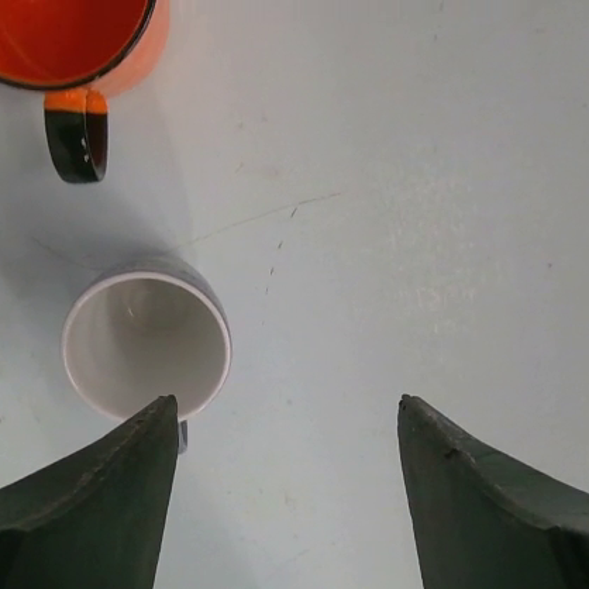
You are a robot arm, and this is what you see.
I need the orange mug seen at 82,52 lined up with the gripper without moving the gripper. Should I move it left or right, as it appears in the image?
Right.
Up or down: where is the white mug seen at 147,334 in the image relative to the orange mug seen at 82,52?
Down.
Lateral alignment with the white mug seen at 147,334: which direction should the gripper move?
Left.
